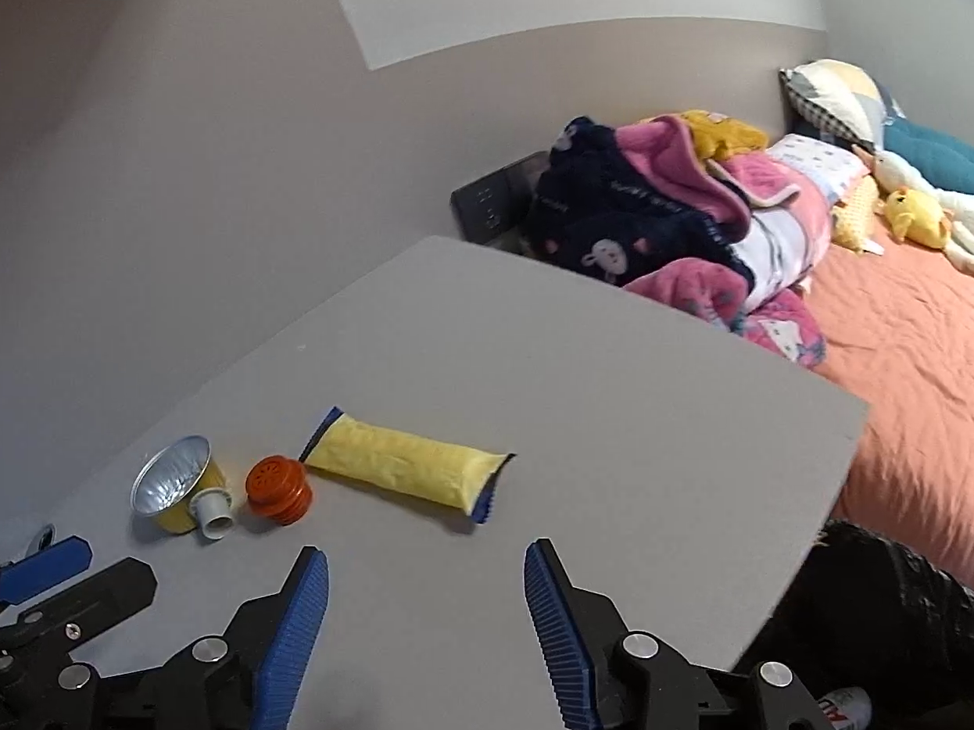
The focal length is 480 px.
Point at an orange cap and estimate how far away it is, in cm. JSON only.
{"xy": [276, 487], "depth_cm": 28.5}
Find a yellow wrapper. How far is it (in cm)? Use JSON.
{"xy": [402, 462], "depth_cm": 28.3}
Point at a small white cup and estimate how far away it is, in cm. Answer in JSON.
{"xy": [211, 504], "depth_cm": 30.5}
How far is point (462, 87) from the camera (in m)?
0.461
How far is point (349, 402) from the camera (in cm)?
37.2
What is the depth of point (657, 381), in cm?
28.5
